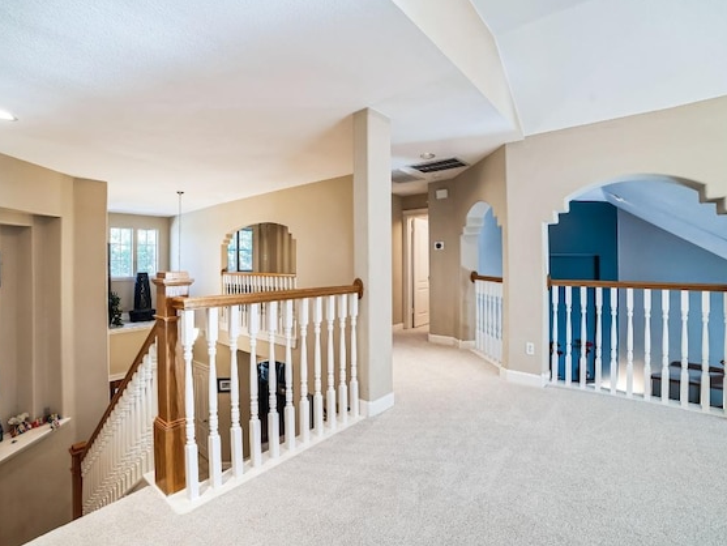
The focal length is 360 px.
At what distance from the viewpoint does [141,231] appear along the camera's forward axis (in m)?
8.32

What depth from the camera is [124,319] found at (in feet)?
25.6

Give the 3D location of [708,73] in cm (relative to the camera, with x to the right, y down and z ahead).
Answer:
(230, -133, 238)

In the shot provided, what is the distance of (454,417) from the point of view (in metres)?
2.56

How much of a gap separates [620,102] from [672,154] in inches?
21.4

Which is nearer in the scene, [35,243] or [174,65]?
[174,65]

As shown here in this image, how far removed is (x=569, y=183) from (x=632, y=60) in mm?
920

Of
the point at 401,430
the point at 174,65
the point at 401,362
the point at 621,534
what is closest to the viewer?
the point at 621,534

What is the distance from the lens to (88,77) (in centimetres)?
207

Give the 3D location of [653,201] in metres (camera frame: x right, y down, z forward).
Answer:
(3.63, -0.89, 4.48)

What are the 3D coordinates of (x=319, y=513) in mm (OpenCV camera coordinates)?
(-194, 1054, 1569)

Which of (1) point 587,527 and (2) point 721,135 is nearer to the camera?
(1) point 587,527

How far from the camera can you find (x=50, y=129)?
2894 millimetres

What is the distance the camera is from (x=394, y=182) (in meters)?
4.88

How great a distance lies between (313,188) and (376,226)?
2.80 metres

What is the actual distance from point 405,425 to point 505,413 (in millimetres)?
792

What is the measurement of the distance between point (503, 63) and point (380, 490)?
2940mm

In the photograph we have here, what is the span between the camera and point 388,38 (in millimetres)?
1745

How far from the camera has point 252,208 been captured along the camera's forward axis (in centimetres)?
615

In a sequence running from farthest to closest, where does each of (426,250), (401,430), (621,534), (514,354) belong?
(426,250)
(514,354)
(401,430)
(621,534)

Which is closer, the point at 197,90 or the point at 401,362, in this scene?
the point at 197,90

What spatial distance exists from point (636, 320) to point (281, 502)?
647cm

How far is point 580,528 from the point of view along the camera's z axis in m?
1.47
